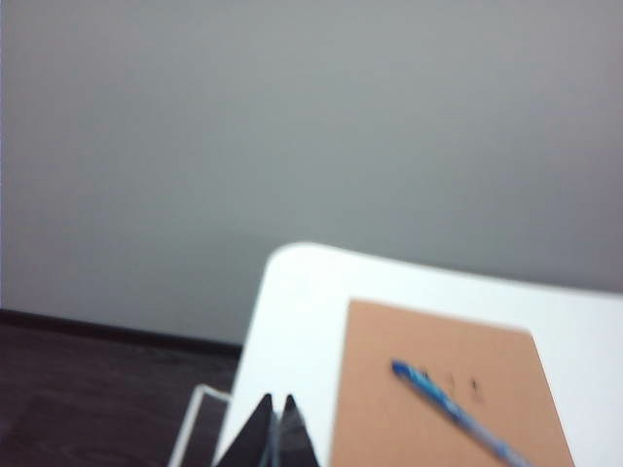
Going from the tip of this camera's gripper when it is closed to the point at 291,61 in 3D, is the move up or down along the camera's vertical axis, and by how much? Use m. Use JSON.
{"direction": "up", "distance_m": 0.319}

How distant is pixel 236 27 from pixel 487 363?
1.974 ft

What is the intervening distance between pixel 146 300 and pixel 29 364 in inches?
13.51

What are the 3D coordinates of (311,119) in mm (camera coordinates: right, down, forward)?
(-14, -202, 773)

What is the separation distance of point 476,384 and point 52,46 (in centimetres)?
80.7

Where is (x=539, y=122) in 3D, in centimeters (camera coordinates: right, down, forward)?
(36.6, -18.8, 73.9)

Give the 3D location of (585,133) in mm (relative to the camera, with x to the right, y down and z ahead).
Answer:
(445, -169, 744)

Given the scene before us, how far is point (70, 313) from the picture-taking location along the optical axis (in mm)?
1154

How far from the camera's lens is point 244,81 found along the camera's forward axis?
744 millimetres

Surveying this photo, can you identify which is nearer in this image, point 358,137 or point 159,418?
point 358,137

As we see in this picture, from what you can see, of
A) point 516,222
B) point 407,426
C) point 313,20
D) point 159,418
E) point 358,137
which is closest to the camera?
point 407,426

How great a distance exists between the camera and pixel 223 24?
69.6 centimetres

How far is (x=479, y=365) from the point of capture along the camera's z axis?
15.64 inches

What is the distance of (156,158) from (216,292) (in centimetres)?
35.7

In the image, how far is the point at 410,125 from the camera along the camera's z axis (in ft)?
2.507

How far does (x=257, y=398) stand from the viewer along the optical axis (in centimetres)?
34.7

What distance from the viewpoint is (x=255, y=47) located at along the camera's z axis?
711mm

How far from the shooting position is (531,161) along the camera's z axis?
0.781m

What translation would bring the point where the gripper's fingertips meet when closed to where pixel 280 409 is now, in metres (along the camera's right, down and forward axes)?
(-0.021, 0.096, 0.246)

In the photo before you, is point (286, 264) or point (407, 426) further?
point (286, 264)

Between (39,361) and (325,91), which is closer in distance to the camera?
(325,91)

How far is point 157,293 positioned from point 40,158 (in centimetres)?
38.9

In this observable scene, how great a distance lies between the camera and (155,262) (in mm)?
1012

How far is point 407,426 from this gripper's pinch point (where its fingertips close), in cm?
27.6

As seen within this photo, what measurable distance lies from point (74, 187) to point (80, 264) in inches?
8.73

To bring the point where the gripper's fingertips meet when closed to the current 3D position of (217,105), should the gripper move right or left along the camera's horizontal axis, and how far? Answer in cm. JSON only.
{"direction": "left", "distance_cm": 16.9}

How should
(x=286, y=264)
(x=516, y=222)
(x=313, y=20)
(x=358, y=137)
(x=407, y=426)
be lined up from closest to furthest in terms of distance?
1. (x=407, y=426)
2. (x=286, y=264)
3. (x=313, y=20)
4. (x=358, y=137)
5. (x=516, y=222)
